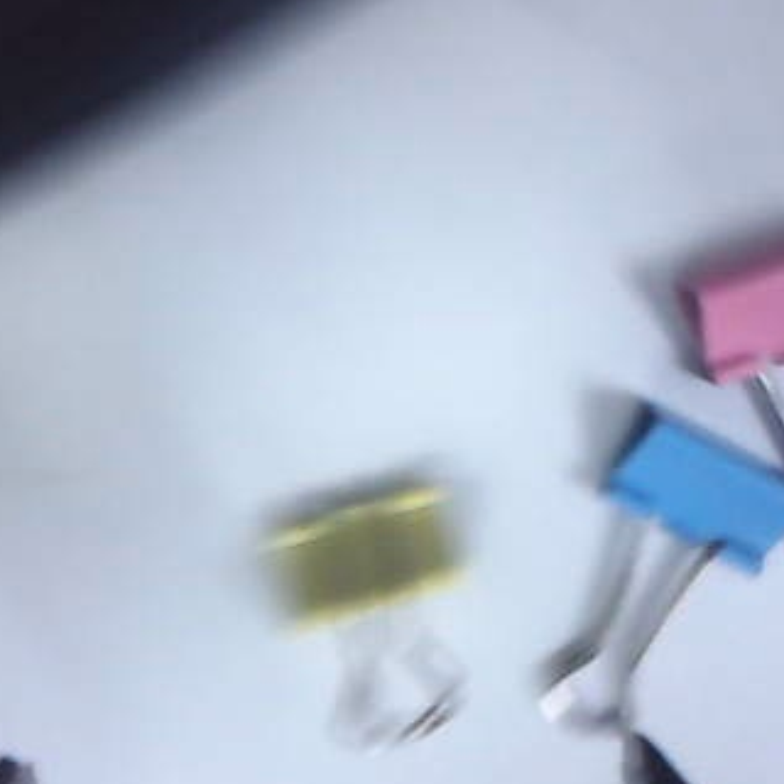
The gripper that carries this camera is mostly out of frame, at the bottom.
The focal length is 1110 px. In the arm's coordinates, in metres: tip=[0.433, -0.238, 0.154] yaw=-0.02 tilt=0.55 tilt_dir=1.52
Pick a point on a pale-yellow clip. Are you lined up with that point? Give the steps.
Pale-yellow clip: pixel (361, 554)
Spot straight below the gripper: (361, 615)
Error right in the picture ≈ 0.000 m
Error up in the picture ≈ 0.009 m
Picture right, in the arm's axes = (cos(yaw), sin(yaw)) = (cos(-0.02), sin(-0.02)) = (1.000, -0.020)
Picture up, in the arm's axes = (-sin(yaw), cos(yaw)) = (0.020, 1.000)
Move = error right × picture right + error up × picture up = 0.000 × (1.000, -0.020) + 0.009 × (0.020, 1.000) = (0.000, 0.009) m
Goal = tip + move = (0.433, -0.238) + (0.000, 0.009) = (0.433, -0.229) m
Distance to move = √(0.000² + 0.009²) = 0.009 m
Lined up (within 0.02 m)? 0.009 < 0.02, so yes
